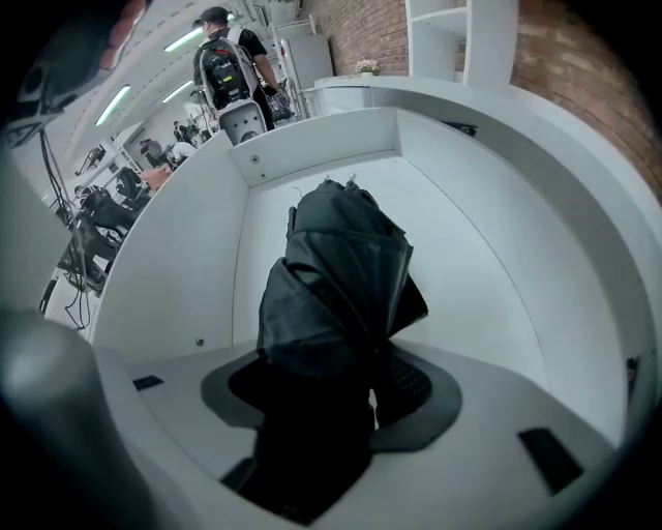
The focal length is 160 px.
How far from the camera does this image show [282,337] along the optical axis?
0.072 meters

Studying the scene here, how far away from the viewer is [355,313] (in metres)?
0.077

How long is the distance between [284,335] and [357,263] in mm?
53

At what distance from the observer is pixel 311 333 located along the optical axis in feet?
0.235

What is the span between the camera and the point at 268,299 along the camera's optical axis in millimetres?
80

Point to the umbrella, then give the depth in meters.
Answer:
(340, 278), 0.082 meters

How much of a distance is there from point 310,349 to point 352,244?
59mm

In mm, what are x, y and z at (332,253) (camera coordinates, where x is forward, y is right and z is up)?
(84, 2, 4)

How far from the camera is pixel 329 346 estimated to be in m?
0.071

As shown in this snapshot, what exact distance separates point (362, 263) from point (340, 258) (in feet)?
0.041

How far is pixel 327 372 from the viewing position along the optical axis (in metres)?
0.070

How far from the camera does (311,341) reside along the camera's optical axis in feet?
0.233

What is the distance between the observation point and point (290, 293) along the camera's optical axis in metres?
0.078

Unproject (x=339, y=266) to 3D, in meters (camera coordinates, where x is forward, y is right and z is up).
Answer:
(0.083, 0.005, -0.003)

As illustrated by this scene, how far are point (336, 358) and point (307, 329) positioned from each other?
21 millimetres
